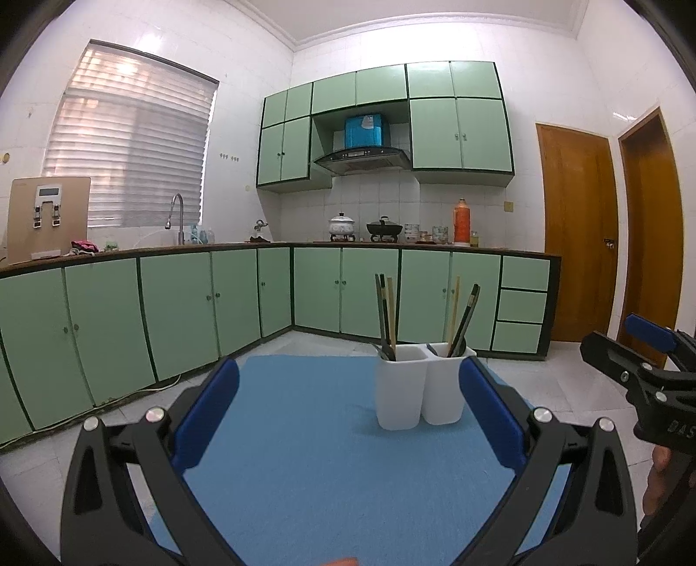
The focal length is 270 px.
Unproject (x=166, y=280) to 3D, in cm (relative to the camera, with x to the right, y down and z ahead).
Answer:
(-99.7, -3.1, 120.3)

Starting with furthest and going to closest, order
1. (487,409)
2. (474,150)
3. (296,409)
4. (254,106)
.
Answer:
1. (254,106)
2. (474,150)
3. (296,409)
4. (487,409)

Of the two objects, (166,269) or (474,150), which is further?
(474,150)

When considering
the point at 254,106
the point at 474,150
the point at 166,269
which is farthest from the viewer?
the point at 254,106

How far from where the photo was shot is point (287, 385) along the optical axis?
502mm

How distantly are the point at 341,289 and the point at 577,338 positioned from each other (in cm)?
234.9

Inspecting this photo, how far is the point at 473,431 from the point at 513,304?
159.9 centimetres

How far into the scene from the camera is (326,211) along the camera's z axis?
2.71 m

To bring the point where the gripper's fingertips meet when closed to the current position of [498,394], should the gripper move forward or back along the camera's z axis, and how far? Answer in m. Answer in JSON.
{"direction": "back", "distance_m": 0.050}

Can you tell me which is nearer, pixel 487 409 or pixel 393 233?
pixel 487 409

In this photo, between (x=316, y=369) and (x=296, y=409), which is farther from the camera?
(x=316, y=369)

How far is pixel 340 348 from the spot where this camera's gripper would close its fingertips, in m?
1.94

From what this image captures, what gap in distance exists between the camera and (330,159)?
6.959 feet

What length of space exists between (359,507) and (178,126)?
8.040ft

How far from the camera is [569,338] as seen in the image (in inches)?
75.02

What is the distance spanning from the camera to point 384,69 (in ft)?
5.88

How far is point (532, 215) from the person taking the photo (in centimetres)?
192.5

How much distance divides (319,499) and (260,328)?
6.099ft

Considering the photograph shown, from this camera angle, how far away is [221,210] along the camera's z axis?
7.001 ft

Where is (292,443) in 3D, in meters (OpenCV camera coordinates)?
(-0.084, 0.229, 0.336)

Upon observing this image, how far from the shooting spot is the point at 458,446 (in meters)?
0.32

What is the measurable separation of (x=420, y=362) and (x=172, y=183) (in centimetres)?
213.5

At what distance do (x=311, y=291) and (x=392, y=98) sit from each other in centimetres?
180.9

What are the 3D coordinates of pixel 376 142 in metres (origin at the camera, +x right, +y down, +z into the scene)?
(0.233, -1.265, 2.103)

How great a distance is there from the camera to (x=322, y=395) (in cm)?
47.2

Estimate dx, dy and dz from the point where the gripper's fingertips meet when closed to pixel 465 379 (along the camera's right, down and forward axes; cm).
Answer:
(5.1, 0.6, -2.5)

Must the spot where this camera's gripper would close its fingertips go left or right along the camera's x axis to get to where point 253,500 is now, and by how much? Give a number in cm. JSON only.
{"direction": "left", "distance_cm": 11.2}
